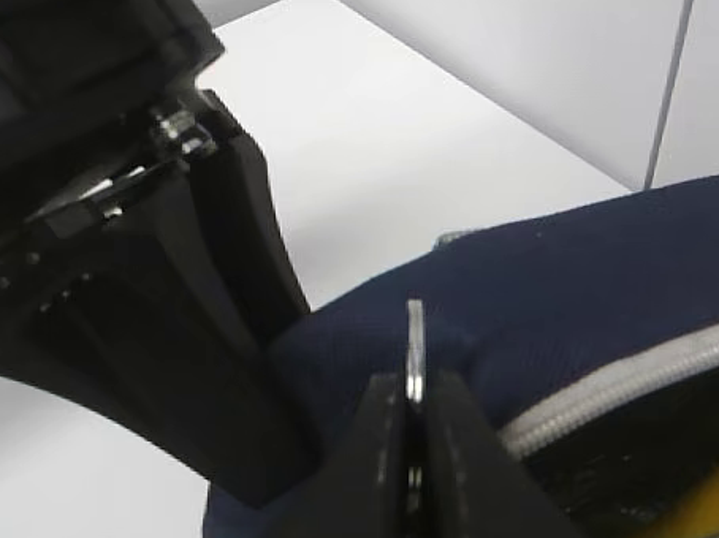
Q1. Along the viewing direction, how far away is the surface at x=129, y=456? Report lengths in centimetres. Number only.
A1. 44.2

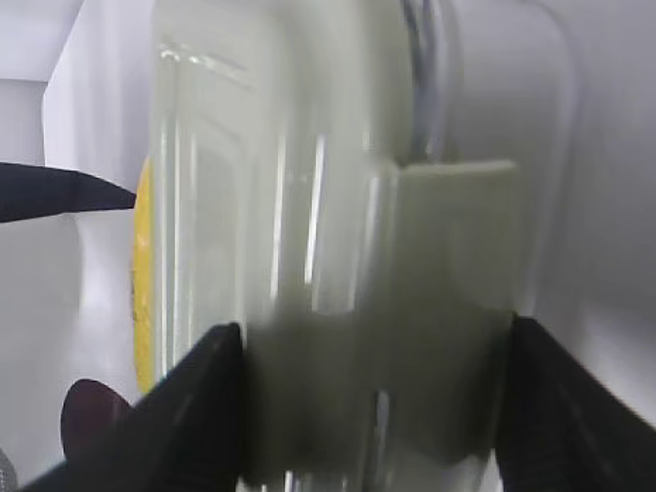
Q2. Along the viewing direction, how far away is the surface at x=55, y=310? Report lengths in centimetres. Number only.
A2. 37.2

